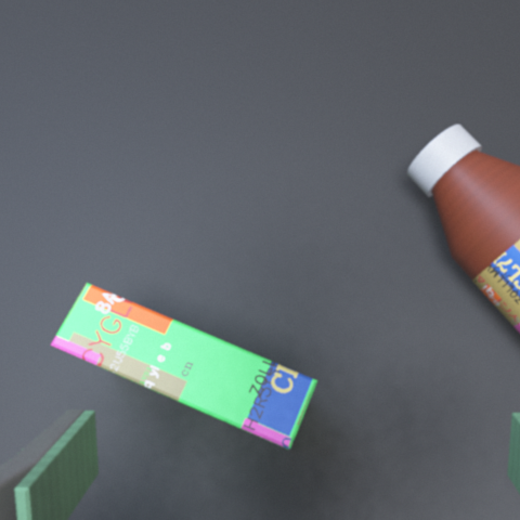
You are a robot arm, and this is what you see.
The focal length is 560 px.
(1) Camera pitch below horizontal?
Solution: 71°
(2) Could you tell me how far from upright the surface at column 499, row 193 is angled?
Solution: 62°
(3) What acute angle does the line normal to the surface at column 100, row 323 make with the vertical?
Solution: 0°
